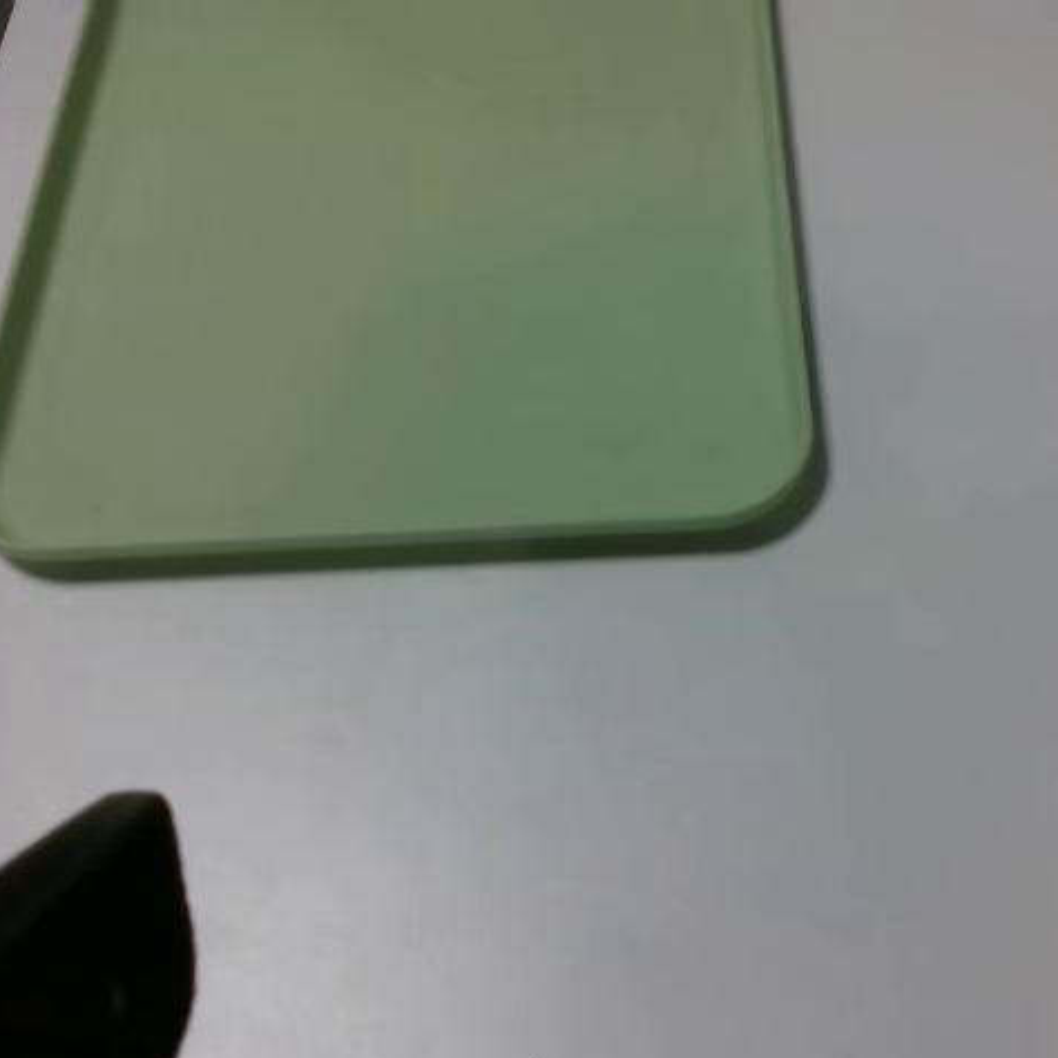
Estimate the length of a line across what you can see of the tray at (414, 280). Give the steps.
True span ≈ 27.5 cm
Edges: (12, 285), (797, 285)
Span in the image = 797 - 12 = 785 px
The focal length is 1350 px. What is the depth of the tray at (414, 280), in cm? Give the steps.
Depth = focal length × true span / span in the image = 1350 × 27.5 / 785 = 47.3 cm
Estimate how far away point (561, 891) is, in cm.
35.5
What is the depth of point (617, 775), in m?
0.375
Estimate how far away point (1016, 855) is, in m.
0.353
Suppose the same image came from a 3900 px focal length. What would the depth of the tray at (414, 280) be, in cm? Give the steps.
Depth = focal length × true span / span in the image = 3900 × 27.5 / 785 = 136.6 cm
